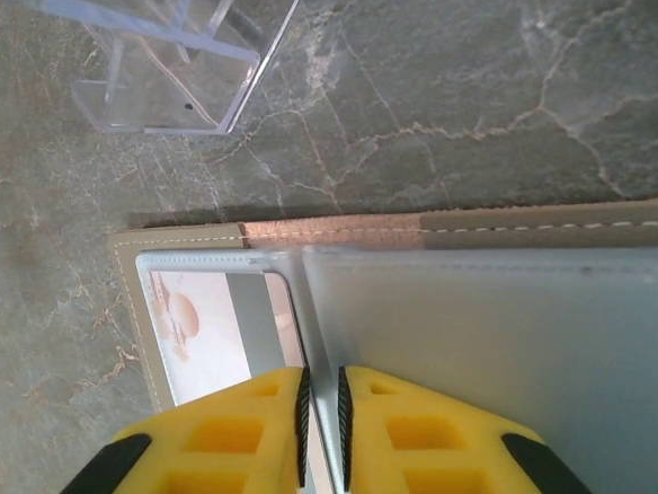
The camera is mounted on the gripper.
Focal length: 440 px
Operator: Where in the image can you see a pale grey-blue credit card?
Robot: (x=209, y=342)
